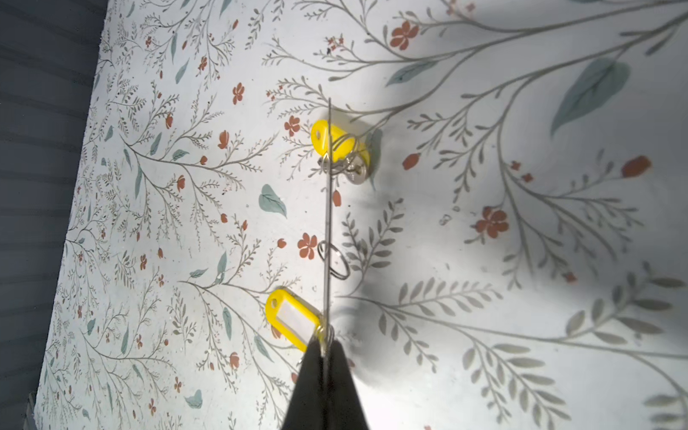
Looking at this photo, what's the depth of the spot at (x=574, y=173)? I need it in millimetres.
121 millimetres

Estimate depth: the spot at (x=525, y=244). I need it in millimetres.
130 millimetres

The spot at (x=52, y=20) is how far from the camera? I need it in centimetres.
41.2 centimetres

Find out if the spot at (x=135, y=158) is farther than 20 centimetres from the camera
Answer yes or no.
yes

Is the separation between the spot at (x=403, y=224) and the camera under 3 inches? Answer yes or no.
no

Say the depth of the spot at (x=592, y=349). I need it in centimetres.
11.8 centimetres

